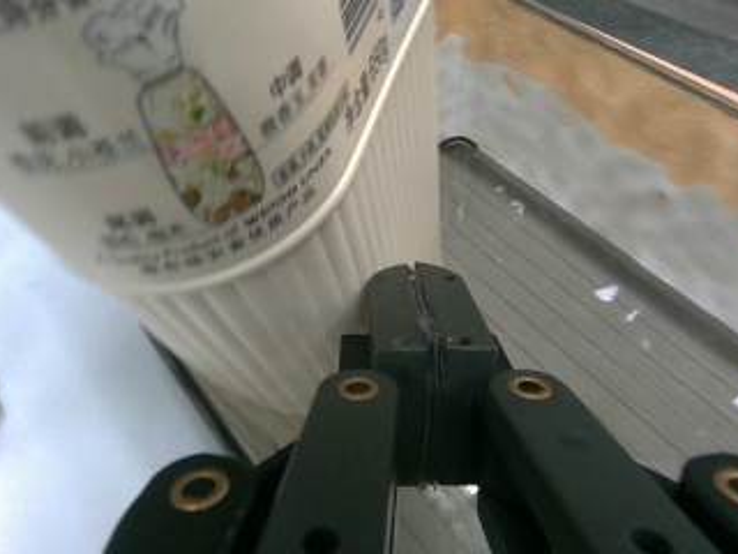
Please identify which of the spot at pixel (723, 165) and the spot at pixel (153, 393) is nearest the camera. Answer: the spot at pixel (723, 165)
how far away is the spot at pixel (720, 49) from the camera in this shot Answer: 1.171 metres
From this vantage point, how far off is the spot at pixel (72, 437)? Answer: 0.183 metres
